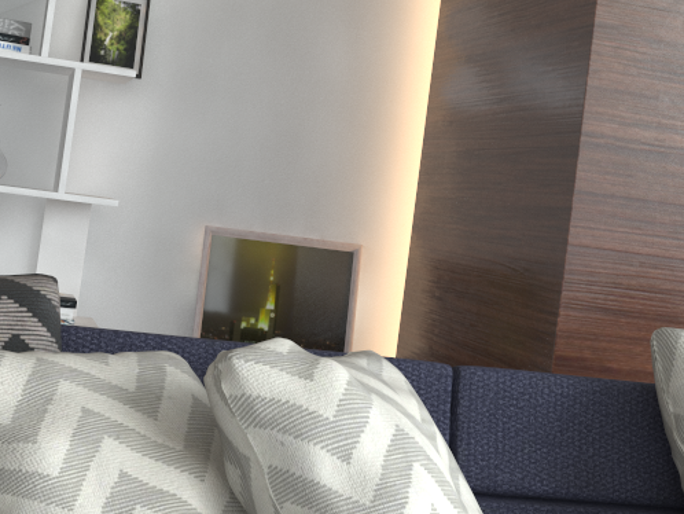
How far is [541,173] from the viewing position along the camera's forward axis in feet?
9.53

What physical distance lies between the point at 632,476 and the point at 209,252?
2.15 metres

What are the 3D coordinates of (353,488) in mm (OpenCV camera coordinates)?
(11, 234, 1261)

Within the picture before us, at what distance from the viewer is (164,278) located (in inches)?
144

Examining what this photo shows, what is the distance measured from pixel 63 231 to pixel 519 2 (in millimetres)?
1465

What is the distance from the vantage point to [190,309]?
3.69m

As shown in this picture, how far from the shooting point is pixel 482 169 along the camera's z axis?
3.25 meters

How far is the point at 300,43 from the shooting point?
3.73 m

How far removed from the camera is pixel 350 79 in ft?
12.4

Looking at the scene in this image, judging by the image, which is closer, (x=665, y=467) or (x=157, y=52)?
(x=665, y=467)

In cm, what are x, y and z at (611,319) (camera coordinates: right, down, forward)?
(61, 14, 279)

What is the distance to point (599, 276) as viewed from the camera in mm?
2771

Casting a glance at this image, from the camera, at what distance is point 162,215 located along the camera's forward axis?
3.65 m

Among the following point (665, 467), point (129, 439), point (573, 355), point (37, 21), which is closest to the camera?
point (129, 439)

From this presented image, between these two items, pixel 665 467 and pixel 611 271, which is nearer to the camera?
pixel 665 467

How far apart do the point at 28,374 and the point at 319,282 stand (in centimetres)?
255

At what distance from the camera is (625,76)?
275 cm

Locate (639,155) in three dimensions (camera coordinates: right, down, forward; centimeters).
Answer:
(68, -23, 278)

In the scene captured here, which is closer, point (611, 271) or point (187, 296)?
point (611, 271)

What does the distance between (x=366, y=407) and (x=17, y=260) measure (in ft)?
7.97

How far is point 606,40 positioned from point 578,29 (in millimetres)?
84

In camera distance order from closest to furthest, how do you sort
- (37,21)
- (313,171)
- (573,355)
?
(573,355), (37,21), (313,171)

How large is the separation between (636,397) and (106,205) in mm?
1911
